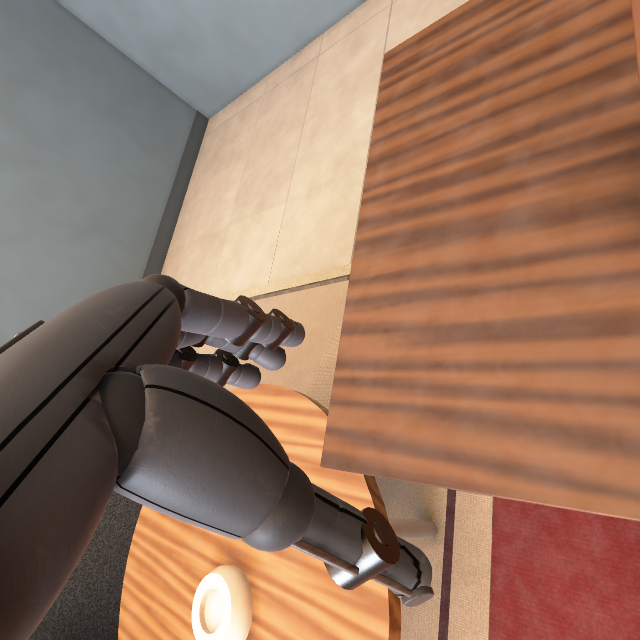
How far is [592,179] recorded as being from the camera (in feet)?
1.413

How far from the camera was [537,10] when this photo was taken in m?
0.557

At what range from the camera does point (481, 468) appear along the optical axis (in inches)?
15.97

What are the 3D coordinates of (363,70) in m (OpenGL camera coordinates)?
(0.235, 1.347, -2.330)

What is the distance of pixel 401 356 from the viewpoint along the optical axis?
51.1 cm

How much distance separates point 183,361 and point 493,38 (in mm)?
658

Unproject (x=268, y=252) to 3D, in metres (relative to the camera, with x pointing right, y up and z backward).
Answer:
(-0.278, 0.365, -2.333)

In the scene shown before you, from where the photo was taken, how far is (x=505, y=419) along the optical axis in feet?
1.334

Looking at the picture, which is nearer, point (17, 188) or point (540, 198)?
point (540, 198)

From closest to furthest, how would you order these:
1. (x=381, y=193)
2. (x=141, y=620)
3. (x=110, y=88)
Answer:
1. (x=381, y=193)
2. (x=141, y=620)
3. (x=110, y=88)

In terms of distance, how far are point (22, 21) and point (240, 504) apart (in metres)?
3.787

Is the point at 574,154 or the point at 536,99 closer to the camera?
the point at 574,154

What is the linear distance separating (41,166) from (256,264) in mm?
1607

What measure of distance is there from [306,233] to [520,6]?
1614 millimetres

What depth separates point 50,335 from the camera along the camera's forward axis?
0.078 metres

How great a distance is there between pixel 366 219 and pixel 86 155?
3004 mm

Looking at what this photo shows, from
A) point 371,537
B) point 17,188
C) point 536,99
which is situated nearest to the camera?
point 371,537

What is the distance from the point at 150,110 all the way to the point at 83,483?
12.703 ft

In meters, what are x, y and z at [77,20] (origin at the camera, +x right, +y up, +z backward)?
(-1.684, 2.080, -2.996)

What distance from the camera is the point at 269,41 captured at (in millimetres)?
2931

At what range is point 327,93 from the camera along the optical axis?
8.215 feet

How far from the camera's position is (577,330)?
15.41 inches

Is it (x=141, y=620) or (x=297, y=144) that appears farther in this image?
(x=297, y=144)
